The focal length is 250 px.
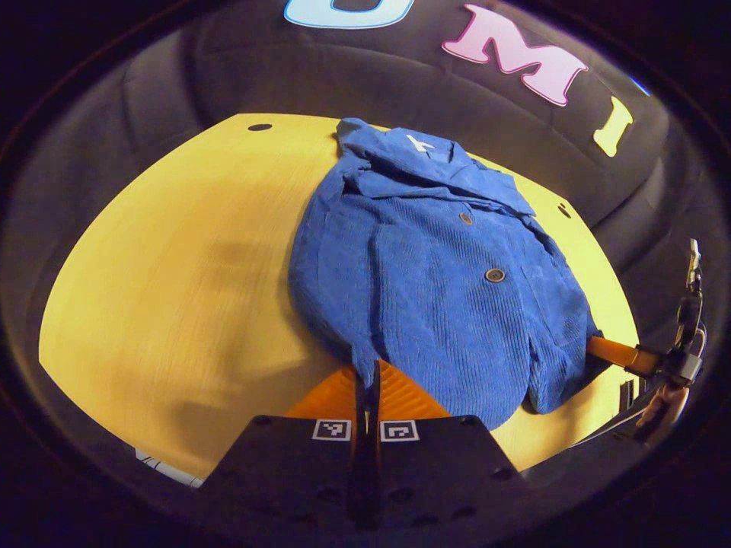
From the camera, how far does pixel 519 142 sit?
475 millimetres

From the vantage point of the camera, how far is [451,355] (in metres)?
0.178

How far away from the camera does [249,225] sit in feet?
0.775

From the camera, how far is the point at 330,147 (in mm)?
382

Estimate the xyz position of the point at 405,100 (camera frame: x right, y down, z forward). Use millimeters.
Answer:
(94, -471, 435)

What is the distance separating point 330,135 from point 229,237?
0.348 meters

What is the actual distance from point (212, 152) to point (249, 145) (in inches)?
2.85

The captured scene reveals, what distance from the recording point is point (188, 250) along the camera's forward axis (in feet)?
0.663

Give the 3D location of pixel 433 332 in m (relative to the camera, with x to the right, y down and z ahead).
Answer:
(0.056, 0.055, 0.190)

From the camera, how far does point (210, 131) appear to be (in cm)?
38.4

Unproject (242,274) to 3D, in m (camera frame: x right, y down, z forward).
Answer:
(-0.110, 0.000, 0.199)

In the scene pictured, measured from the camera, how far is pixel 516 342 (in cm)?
18.2

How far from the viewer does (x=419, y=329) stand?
187 millimetres

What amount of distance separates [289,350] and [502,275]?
0.218 metres

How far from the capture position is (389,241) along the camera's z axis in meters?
0.243

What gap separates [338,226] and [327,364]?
0.513 ft

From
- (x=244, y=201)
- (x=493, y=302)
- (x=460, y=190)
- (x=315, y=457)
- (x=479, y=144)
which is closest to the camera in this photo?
(x=315, y=457)

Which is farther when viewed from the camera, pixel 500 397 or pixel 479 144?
pixel 479 144

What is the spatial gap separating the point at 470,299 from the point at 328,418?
0.589 ft

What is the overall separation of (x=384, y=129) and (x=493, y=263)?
1.624 feet

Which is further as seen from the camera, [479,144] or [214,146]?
[479,144]

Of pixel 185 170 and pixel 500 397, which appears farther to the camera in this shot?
pixel 185 170

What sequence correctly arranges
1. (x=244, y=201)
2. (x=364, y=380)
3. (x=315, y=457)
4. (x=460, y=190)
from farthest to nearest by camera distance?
(x=460, y=190) > (x=244, y=201) > (x=364, y=380) > (x=315, y=457)
